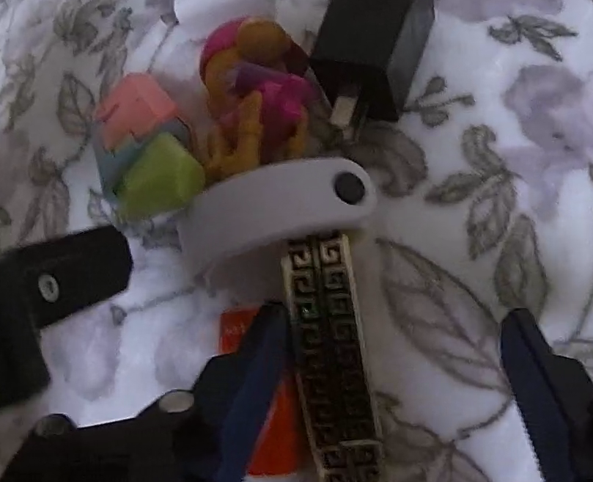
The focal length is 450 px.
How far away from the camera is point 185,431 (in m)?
0.077

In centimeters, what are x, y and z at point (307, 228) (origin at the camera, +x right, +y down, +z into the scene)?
(0.3, -0.3, 11.5)

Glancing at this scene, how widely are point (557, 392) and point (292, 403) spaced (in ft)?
0.254

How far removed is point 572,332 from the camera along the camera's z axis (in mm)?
119

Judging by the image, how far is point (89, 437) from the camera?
7.6 centimetres

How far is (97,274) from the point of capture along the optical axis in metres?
0.107

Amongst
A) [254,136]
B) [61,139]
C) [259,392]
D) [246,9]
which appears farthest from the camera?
[61,139]

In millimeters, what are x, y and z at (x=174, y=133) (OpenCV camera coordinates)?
(-40, -34, 140)

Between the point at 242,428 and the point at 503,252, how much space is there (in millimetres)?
97

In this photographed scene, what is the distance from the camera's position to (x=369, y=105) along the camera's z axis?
0.487 ft

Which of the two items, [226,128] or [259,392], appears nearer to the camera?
[259,392]

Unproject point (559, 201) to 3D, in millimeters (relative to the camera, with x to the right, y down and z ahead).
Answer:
(86, -12, 130)

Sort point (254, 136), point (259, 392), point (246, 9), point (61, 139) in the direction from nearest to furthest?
point (259, 392)
point (254, 136)
point (246, 9)
point (61, 139)

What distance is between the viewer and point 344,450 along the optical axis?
120 millimetres

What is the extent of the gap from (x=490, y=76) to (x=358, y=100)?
2.18 inches

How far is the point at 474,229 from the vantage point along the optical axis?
138 mm

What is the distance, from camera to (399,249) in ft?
0.475

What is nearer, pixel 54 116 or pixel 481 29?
pixel 481 29

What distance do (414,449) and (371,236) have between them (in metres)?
0.071

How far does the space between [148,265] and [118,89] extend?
0.079 metres

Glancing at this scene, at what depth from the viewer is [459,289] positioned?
0.135 meters

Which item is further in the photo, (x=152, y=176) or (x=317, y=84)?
(x=317, y=84)

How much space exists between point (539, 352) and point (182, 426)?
7.4 centimetres
